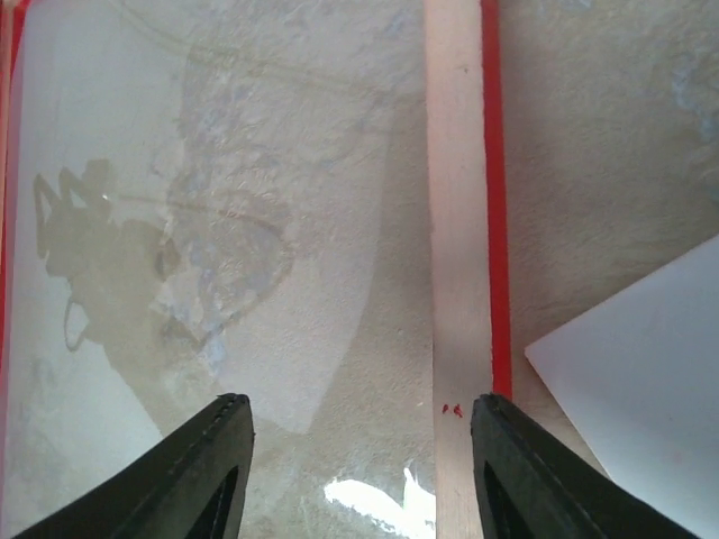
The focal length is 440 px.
(1) how far point (63, 102) from point (11, 151)
[cm]
Solution: 7.1
(2) how far point (305, 467) from point (218, 480)
[cm]
Solution: 8.1
(3) how far point (333, 344) from point (475, 300)
[cm]
Solution: 5.3
(4) How far does point (461, 148) lie from the point of view of this shot in cm?
Solution: 13.3
(5) What's the depth of point (333, 344) in this frame in cm?
Solution: 15.3
(6) Pick the nearer of point (11, 151) and point (218, 480).
Solution: point (218, 480)
